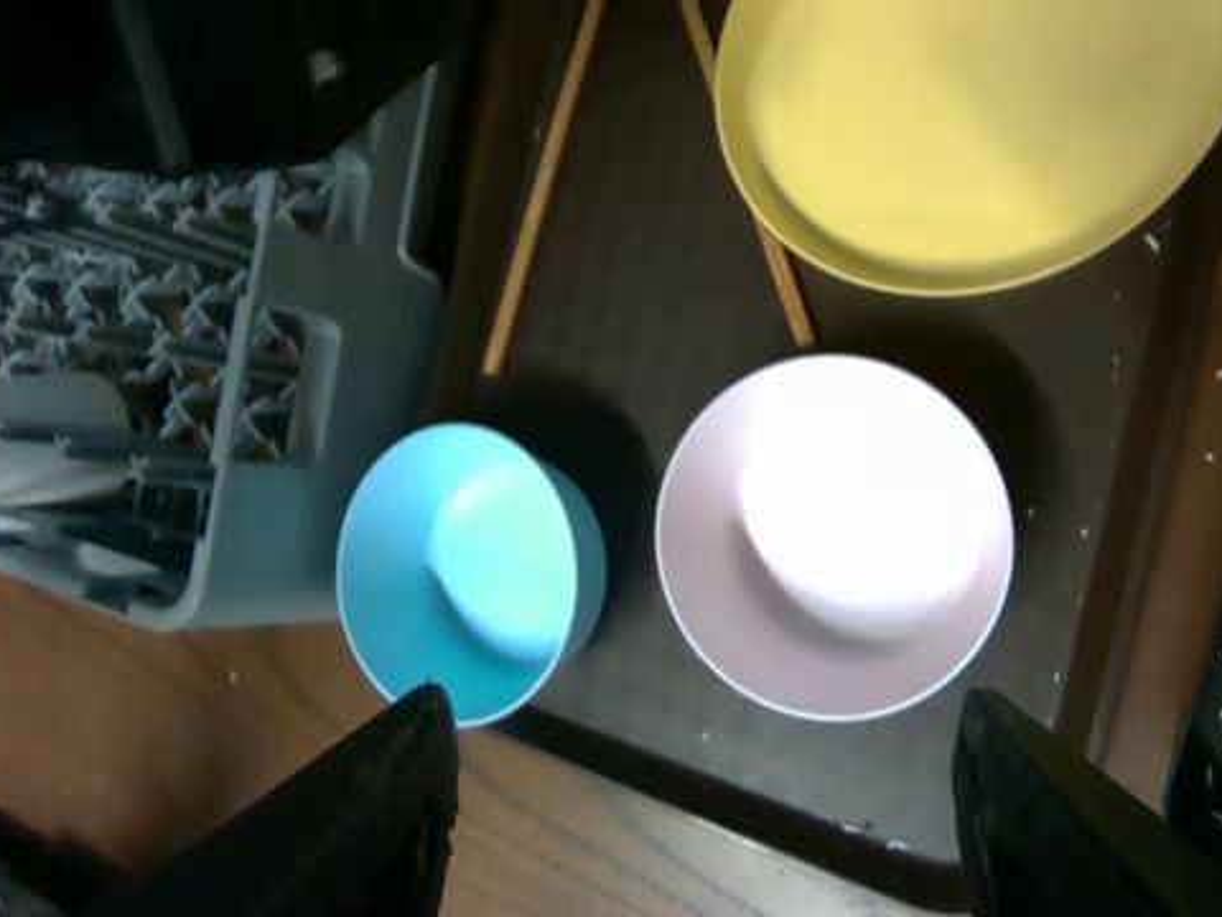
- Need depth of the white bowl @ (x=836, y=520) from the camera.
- About 0.310 m.
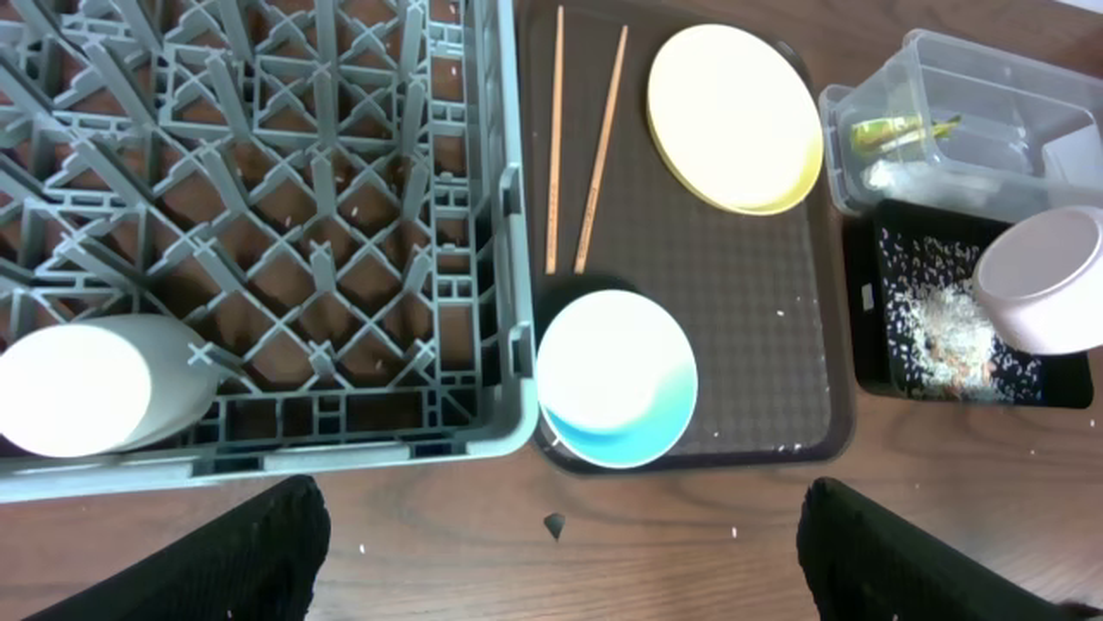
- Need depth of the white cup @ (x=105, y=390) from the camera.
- About 0.240 m.
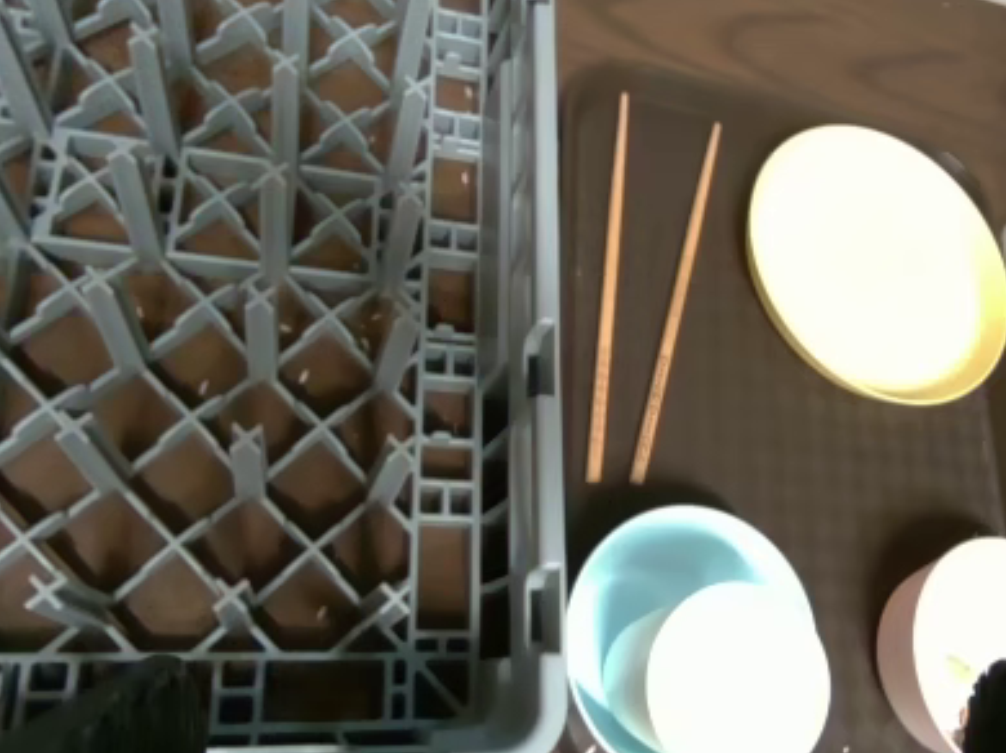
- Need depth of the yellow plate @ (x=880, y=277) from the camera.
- About 0.517 m.
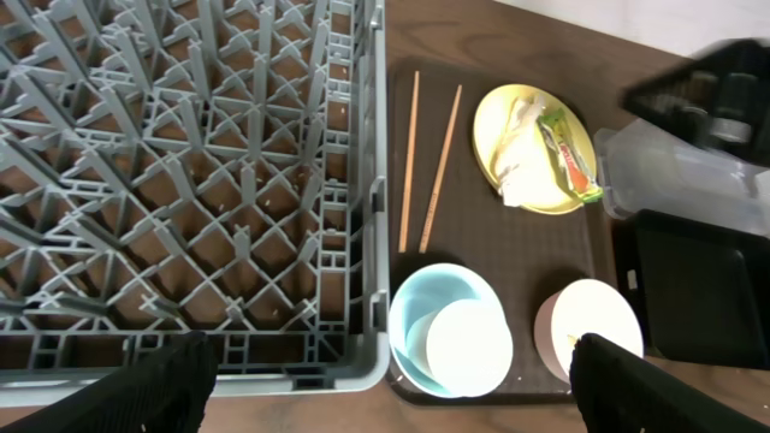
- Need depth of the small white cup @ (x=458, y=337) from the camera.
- About 0.317 m.
